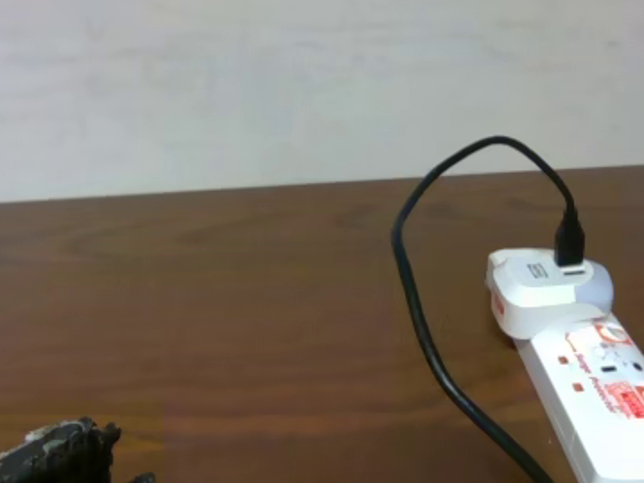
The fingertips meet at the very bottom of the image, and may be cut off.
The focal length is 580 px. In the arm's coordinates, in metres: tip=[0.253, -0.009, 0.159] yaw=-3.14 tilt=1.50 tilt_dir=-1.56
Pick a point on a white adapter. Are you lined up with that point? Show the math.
White adapter: at (548, 282)
Spot straight below the gripper: below the picture
Offset right in the picture ≈ 0.089 m
Offset up in the picture ≈ 0.236 m
Picture right, in the arm's axes = (cos(yaw), sin(yaw)) = (cos(-3.14), sin(-3.14)) = (-1.000, -0.002)
Picture up, in the arm's axes = (-sin(yaw), cos(yaw)) = (0.002, -1.000)
Move = offset right × picture right + offset up × picture up = 0.089 × (-1.000, -0.002) + 0.236 × (0.002, -1.000) = (-0.089, -0.236) m
Target = tip + move = (0.253, -0.009) + (-0.089, -0.236) = (0.164, -0.245) m
Length of the move = √((-0.089)² + (-0.236)²) = 0.252 m
Lined up (within 0.02 m)? 0.252 ≥ 0.02, so no
